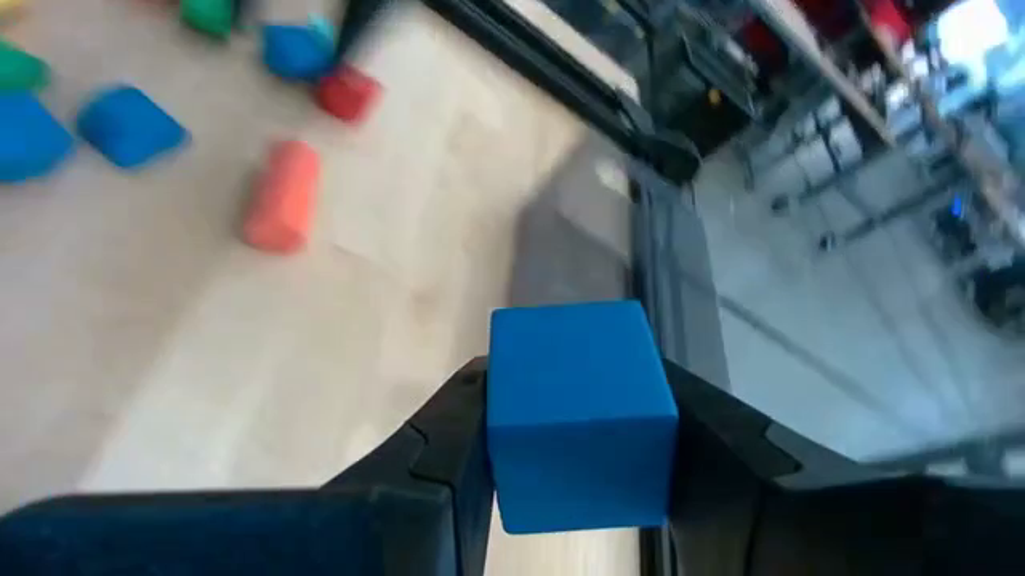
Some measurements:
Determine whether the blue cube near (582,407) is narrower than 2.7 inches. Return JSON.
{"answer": true}
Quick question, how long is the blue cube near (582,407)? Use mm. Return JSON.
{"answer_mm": 41}
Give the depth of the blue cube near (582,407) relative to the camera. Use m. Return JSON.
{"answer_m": 0.081}
